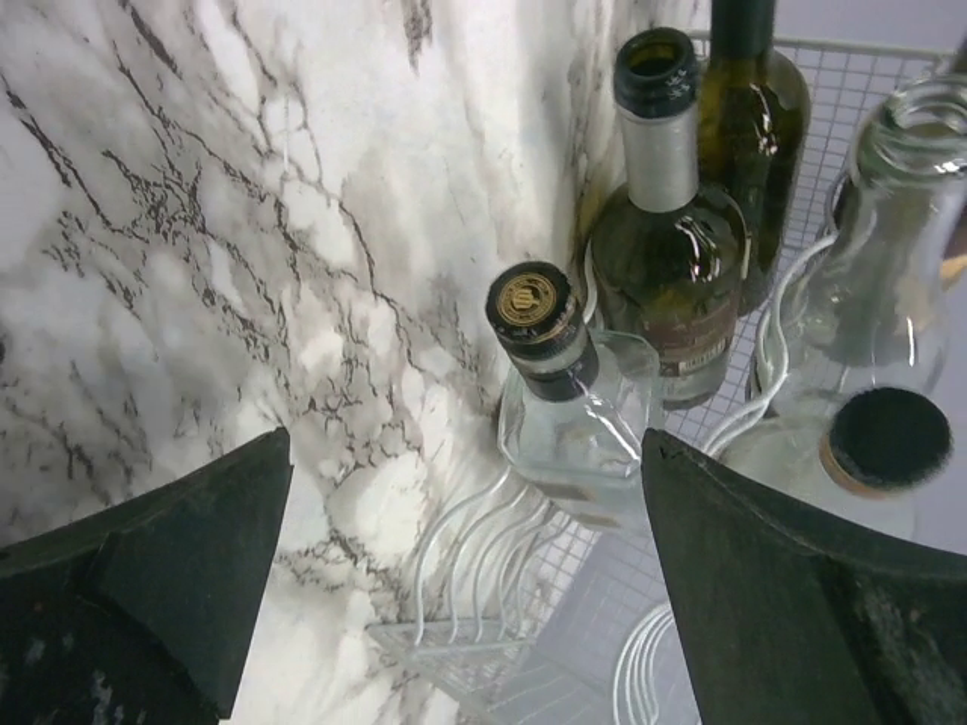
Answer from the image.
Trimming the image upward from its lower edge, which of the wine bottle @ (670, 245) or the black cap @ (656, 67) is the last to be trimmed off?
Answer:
the black cap
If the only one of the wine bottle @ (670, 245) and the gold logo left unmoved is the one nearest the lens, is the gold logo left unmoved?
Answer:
yes
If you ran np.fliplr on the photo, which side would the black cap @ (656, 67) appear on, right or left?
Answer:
left
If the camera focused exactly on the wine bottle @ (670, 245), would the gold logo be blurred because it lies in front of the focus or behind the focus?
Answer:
in front of the focus
